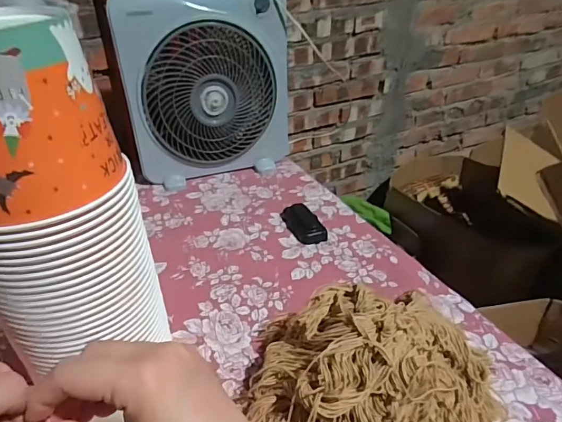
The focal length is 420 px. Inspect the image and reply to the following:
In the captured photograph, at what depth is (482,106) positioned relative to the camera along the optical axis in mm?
1644

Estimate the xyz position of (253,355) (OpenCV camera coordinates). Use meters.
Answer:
(-0.036, 0.187, 0.527)

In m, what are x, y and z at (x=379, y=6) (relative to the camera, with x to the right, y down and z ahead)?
(0.270, -0.558, 1.253)

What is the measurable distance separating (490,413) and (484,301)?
2.642ft

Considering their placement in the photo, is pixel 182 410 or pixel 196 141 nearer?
pixel 182 410

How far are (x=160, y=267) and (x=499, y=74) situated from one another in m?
1.432

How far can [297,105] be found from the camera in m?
1.254

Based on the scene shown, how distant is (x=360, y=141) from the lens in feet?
4.692

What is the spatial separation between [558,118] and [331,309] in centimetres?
107.1

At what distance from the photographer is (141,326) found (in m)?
0.470

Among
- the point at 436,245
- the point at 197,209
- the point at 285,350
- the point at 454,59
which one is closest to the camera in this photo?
the point at 285,350

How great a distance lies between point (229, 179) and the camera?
92.7 centimetres

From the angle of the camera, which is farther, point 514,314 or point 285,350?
point 514,314

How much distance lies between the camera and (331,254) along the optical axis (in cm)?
70.5

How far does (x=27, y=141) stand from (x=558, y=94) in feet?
4.162

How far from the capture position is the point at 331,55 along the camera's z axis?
48.66 inches

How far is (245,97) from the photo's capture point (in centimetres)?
87.0

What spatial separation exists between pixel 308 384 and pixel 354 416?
5.4cm

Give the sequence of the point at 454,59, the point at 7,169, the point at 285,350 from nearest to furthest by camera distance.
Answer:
the point at 7,169
the point at 285,350
the point at 454,59

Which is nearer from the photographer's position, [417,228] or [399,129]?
[417,228]

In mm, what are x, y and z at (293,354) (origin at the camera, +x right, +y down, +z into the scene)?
(14, 162, 462)

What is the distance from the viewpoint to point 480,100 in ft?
5.323

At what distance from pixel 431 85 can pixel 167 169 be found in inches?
39.40
